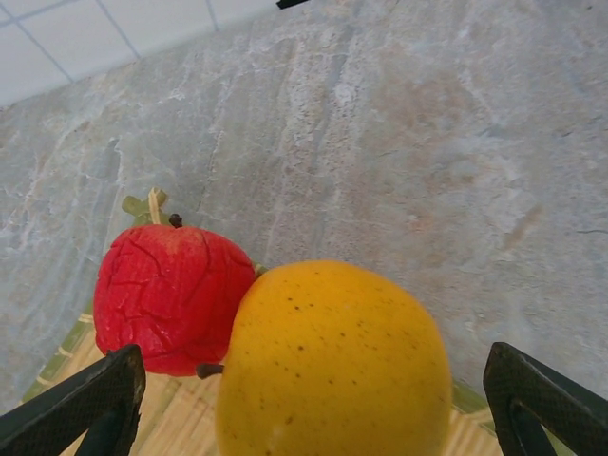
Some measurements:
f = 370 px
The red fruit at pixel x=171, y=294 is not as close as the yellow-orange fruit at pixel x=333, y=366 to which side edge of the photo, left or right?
right

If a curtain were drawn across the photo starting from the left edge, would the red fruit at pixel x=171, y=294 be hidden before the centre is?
yes

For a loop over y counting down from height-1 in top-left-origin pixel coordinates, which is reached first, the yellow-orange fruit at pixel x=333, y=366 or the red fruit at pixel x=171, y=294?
the yellow-orange fruit

